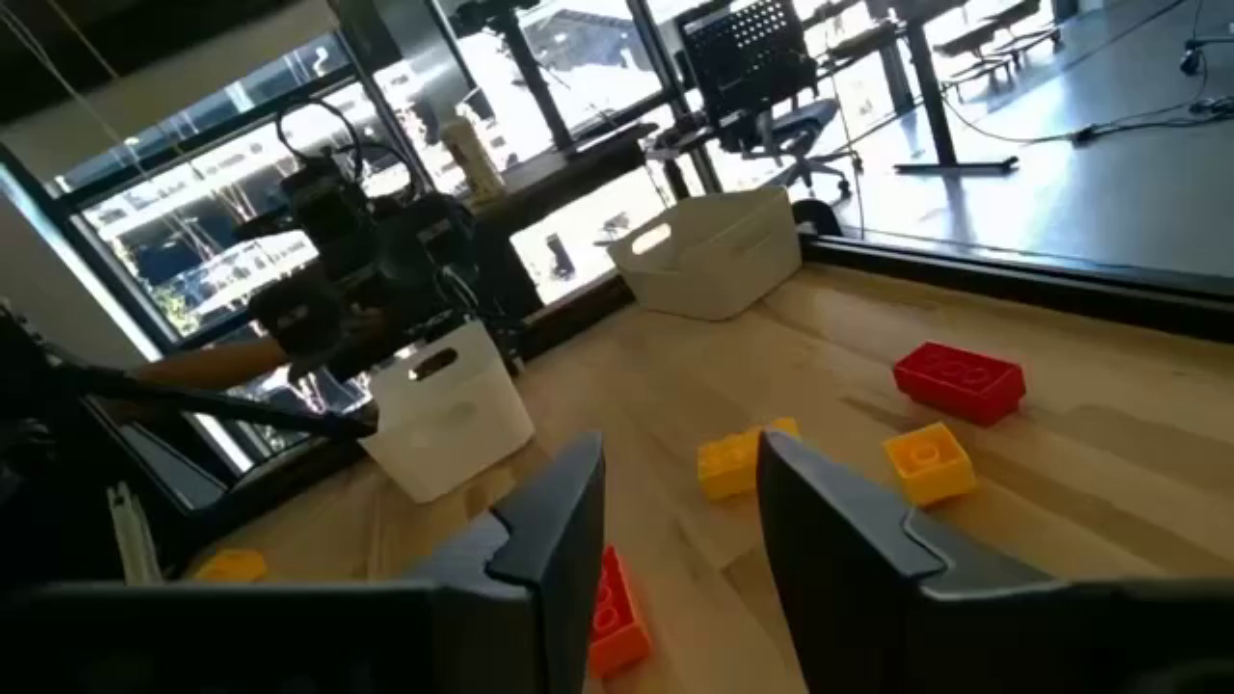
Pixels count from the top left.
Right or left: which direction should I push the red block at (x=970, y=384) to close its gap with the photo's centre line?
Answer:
Left
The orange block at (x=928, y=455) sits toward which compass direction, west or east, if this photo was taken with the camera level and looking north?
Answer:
East
